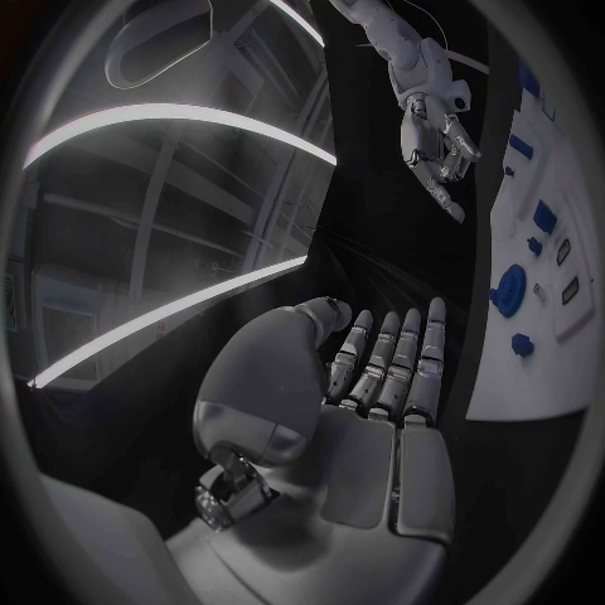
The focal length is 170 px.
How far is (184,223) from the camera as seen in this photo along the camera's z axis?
1.568 metres

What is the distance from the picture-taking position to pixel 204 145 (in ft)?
4.614

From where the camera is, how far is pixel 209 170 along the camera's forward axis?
156.9 centimetres

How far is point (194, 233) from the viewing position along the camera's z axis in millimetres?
1710

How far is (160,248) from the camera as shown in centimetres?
143.7

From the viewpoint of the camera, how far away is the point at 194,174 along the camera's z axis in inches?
57.04

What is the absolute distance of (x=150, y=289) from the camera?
1.490 metres

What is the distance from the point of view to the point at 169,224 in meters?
1.429

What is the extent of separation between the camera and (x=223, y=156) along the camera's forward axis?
1.629 meters
